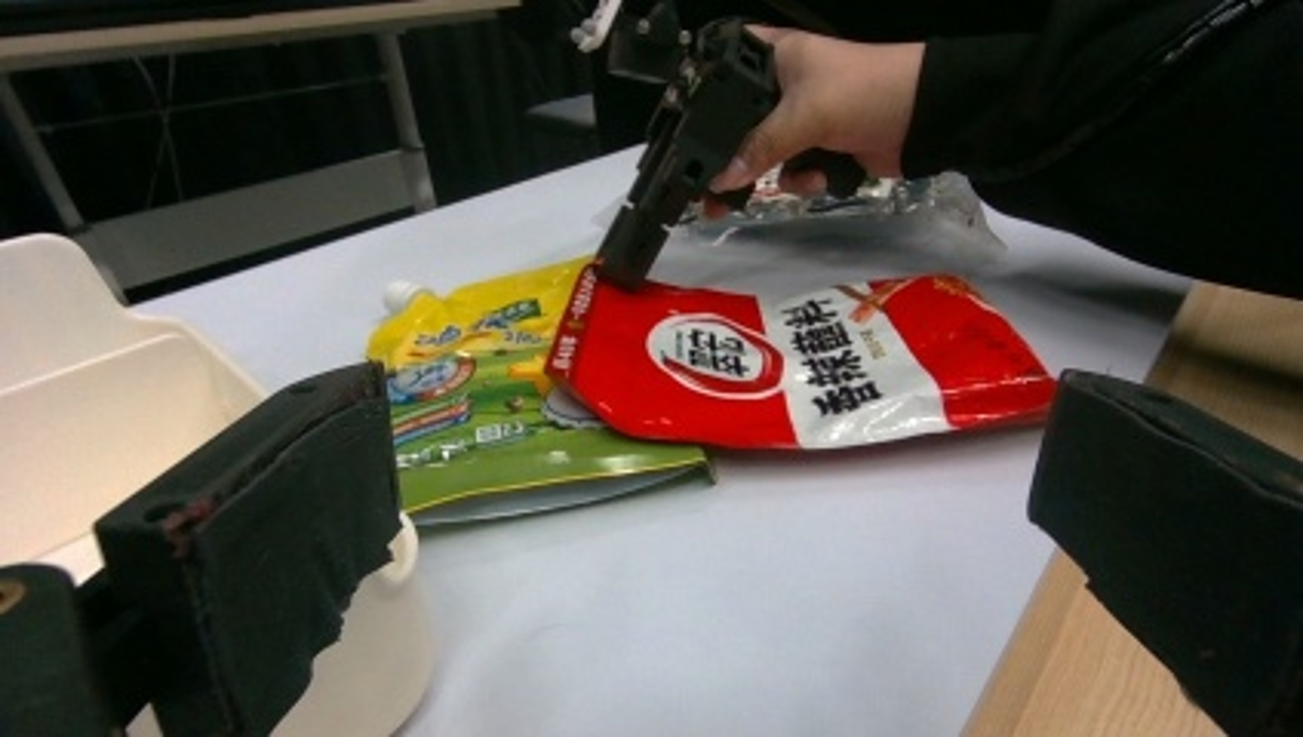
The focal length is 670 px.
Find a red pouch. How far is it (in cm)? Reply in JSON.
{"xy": [874, 360], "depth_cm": 29.4}
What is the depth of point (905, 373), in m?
0.281
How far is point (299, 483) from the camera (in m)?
0.067
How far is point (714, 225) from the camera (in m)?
0.453
